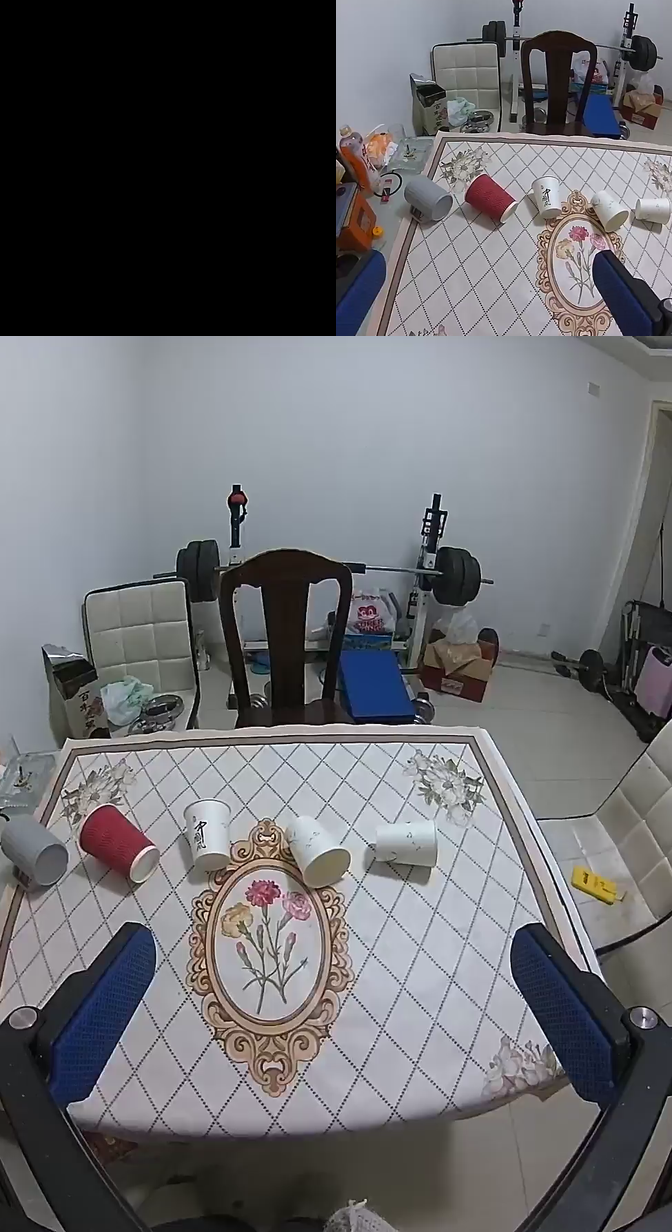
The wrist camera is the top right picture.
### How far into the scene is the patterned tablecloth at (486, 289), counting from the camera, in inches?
roughly 19.5 inches

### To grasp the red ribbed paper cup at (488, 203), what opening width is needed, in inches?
roughly 3.1 inches

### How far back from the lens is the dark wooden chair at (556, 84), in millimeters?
roughly 1280 millimeters

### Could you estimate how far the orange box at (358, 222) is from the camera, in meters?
roughly 0.533 meters

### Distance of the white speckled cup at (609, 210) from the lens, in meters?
roughly 0.537 meters

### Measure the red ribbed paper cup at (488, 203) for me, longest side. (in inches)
roughly 5.0 inches

